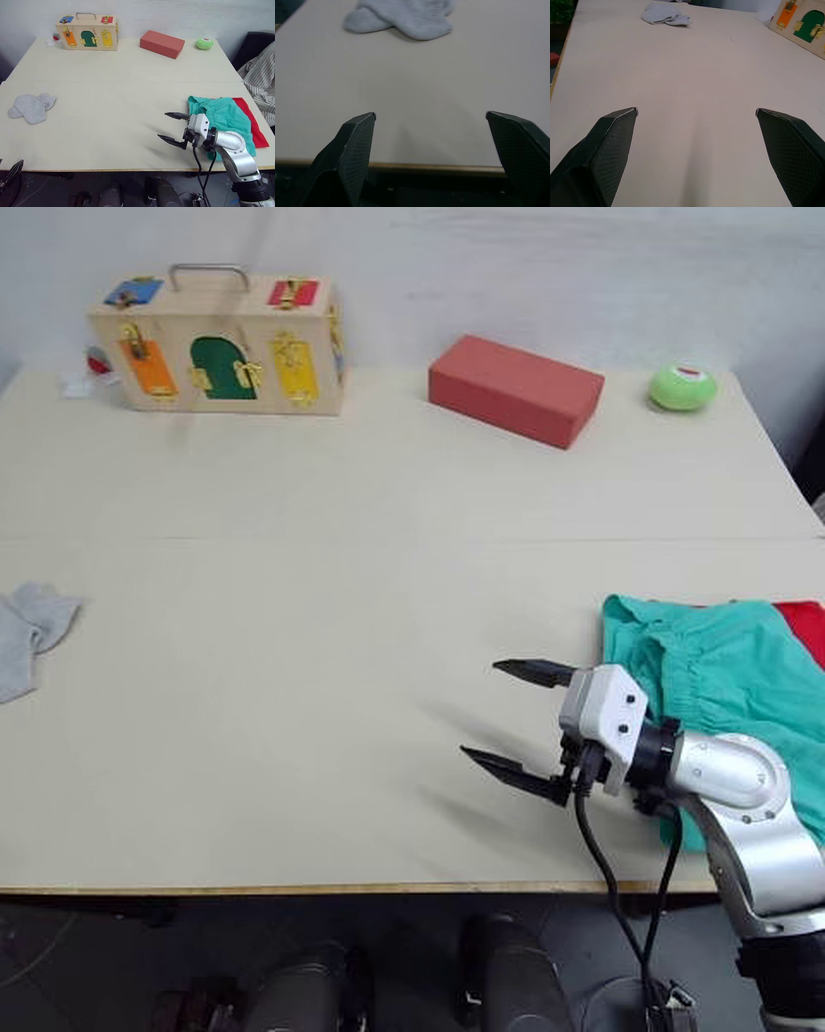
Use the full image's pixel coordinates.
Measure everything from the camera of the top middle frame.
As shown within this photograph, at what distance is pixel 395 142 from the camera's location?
141mm

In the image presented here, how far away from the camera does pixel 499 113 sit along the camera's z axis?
0.298ft

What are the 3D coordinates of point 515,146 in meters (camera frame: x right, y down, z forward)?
(0.045, 0.019, 0.072)

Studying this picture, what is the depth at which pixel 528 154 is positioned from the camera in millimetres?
64

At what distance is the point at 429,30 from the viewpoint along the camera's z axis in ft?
0.74

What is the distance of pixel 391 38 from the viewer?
0.25 meters

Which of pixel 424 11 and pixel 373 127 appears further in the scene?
pixel 424 11

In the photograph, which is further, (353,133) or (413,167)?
(413,167)

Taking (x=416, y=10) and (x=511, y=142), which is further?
(x=416, y=10)

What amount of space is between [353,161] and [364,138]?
0.02 m

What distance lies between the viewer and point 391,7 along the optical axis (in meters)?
0.26

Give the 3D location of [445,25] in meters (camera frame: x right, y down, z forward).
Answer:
(0.047, -0.108, 0.234)

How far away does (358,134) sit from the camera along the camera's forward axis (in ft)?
0.24

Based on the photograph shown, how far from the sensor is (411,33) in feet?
0.76

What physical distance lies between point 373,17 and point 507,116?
246 mm

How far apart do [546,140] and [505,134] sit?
1.9 cm

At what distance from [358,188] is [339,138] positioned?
2.2 centimetres
